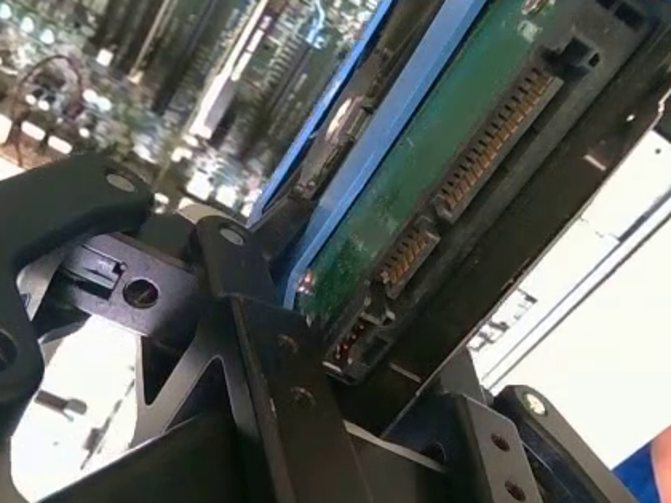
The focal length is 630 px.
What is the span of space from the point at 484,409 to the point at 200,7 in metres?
0.331

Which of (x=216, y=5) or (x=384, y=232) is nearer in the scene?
(x=384, y=232)

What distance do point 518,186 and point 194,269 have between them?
5.3cm

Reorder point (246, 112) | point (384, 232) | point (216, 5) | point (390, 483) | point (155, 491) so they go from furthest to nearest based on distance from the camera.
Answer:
point (246, 112)
point (216, 5)
point (384, 232)
point (390, 483)
point (155, 491)

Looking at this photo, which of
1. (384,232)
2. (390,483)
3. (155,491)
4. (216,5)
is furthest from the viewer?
(216,5)

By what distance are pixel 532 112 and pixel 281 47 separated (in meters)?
0.312

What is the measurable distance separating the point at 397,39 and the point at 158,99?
277 mm

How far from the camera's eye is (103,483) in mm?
62

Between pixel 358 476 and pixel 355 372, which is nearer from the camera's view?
pixel 358 476

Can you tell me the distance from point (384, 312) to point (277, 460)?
0.043 m

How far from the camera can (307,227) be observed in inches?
5.36

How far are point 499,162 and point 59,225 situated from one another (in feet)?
0.212

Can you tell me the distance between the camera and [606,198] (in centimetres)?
27.4

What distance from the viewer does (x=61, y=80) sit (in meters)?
0.387

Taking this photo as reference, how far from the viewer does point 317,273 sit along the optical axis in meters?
0.122

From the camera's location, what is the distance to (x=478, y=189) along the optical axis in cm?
9.8

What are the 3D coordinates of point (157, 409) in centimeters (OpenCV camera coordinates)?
(-2.8, 2.4, 9.5)

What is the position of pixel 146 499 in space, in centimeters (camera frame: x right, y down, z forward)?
(-2.0, 2.6, 6.3)

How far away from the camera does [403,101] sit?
119 mm

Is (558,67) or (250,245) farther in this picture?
(250,245)

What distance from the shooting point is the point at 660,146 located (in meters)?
0.264

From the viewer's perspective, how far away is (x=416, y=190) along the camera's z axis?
0.342 feet

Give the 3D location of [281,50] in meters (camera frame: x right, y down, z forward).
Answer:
(-0.033, -0.121, 0.382)
